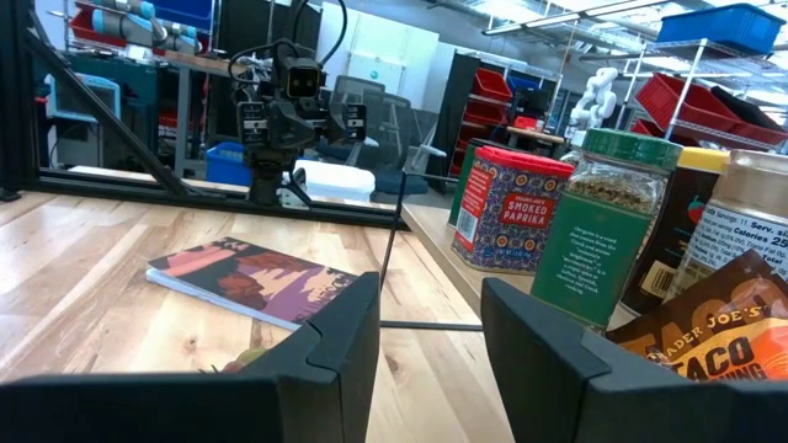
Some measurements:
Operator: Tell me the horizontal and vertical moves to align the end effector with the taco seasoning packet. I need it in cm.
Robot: Needs 13.3 centimetres to the right and 5.4 centimetres down to point at the taco seasoning packet.
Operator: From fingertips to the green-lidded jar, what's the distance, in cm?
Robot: Distance is 12.9 centimetres.
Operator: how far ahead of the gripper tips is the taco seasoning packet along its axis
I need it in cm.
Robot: 5.4 centimetres in the pointing direction.
